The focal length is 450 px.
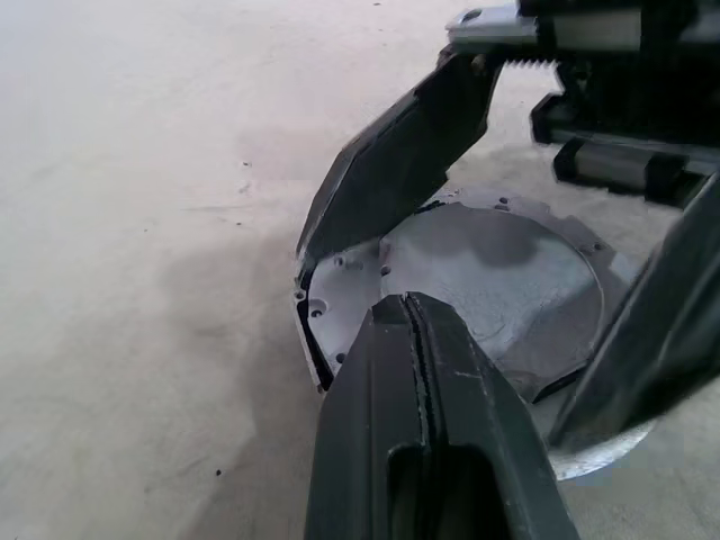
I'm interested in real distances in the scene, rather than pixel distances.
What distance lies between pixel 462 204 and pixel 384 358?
3.70 inches

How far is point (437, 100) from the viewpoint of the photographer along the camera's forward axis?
123 millimetres

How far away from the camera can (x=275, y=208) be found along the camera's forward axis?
0.180 m

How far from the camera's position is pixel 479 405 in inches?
2.38

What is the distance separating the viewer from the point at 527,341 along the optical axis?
0.112 metres

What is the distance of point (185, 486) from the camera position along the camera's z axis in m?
0.107

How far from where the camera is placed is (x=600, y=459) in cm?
9.4

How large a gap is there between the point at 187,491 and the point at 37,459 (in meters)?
0.040

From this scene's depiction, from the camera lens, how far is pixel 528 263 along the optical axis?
0.128m

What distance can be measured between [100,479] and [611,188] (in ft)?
0.493

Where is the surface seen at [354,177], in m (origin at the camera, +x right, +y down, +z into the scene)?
(-0.001, -0.026, 0.120)

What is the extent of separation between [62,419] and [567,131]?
0.531 ft

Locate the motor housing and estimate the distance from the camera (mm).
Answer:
[309, 351], 115 mm

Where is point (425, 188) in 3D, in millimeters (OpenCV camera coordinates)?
(20, -26, 136)

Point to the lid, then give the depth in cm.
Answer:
(494,282), 12.5 cm

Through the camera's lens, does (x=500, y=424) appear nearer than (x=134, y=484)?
Yes

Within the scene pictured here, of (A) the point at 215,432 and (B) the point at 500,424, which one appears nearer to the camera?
(B) the point at 500,424

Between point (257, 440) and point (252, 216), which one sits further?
point (252, 216)

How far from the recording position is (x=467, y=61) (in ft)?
0.405
